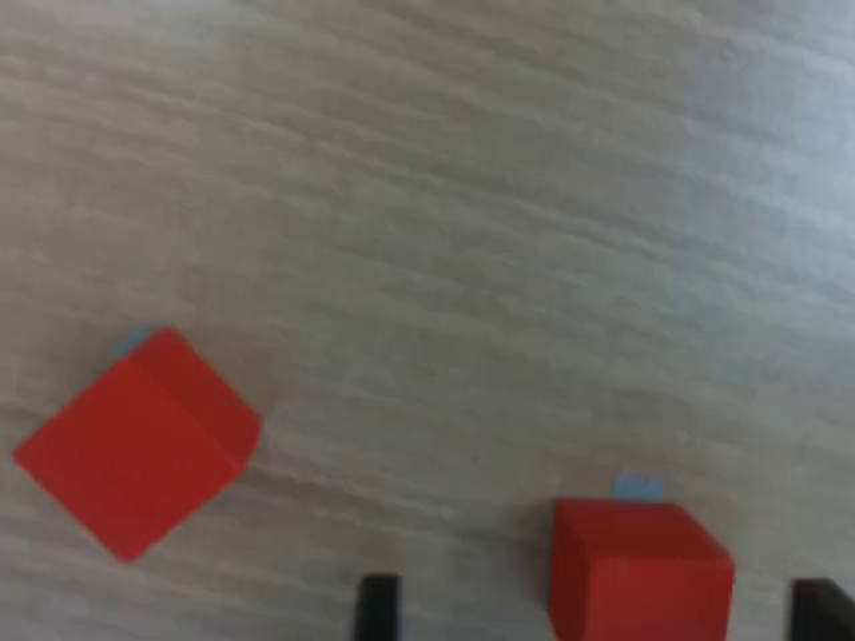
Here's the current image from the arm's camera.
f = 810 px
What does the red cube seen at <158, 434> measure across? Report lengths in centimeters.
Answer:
around 3.2 centimeters
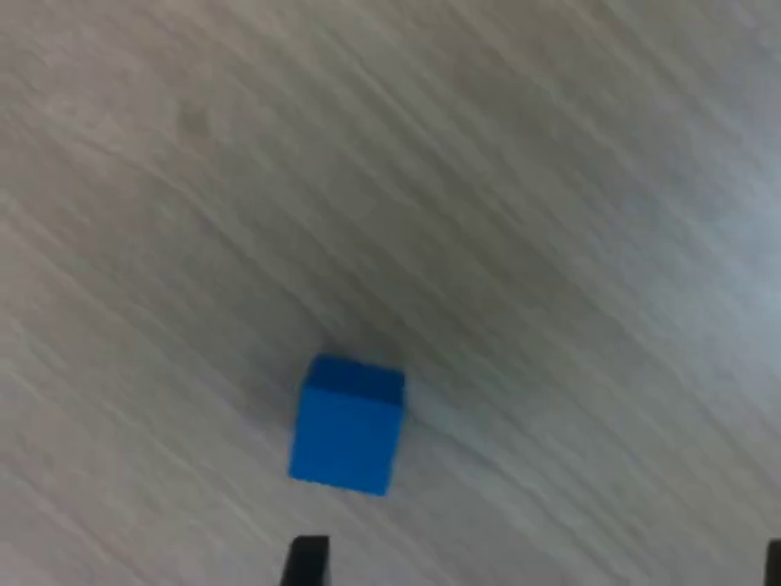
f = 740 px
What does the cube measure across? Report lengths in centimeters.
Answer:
around 2.5 centimeters
